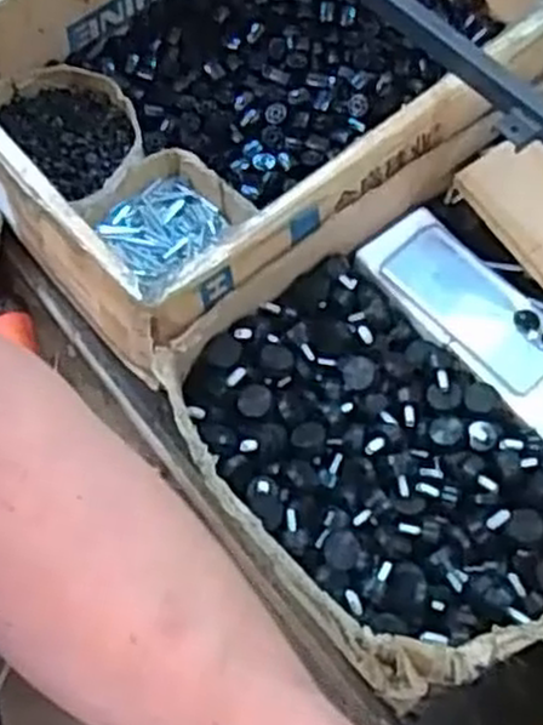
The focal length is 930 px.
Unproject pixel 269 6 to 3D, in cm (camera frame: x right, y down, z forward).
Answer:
(-0.1, -37.7, 95.8)

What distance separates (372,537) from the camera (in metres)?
0.729

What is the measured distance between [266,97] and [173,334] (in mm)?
328

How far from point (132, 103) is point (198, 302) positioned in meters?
0.264

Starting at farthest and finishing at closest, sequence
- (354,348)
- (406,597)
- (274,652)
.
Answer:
(354,348), (406,597), (274,652)

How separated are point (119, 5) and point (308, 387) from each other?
44.9 centimetres

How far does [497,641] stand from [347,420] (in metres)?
0.205

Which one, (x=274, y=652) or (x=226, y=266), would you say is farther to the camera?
(x=226, y=266)

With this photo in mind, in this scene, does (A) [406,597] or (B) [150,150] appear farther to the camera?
(B) [150,150]

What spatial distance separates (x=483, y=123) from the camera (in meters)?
0.827

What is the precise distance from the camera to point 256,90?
3.073 feet

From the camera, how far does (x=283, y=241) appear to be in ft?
2.469

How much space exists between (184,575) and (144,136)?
0.591 metres

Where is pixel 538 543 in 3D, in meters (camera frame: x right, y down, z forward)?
(0.194, 0.130, 0.723)

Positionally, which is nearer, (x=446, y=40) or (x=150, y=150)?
(x=446, y=40)

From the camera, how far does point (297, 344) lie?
2.589 feet

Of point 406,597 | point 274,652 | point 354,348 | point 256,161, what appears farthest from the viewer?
point 256,161

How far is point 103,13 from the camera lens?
3.000 feet

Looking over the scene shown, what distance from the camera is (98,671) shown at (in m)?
0.364

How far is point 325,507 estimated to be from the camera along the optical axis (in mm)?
747

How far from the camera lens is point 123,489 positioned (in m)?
0.367

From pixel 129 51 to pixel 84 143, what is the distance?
13.7 centimetres

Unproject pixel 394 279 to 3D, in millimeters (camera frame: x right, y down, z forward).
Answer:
(106, -73, 818)
